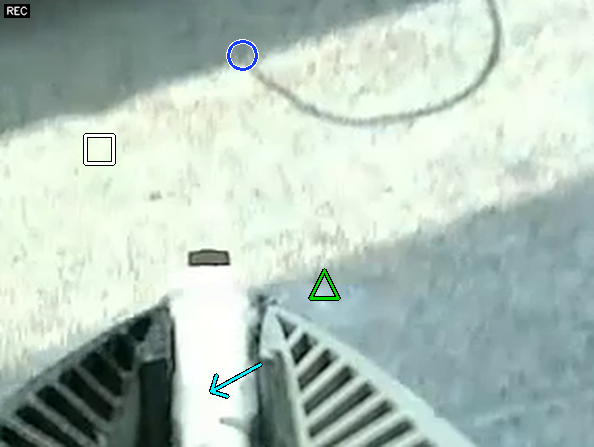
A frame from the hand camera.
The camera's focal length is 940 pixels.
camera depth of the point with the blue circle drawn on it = 0.375 meters
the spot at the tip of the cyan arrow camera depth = 0.125 meters
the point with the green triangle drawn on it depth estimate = 0.313 meters
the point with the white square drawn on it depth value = 0.345 meters
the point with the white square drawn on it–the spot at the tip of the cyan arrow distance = 0.234 meters
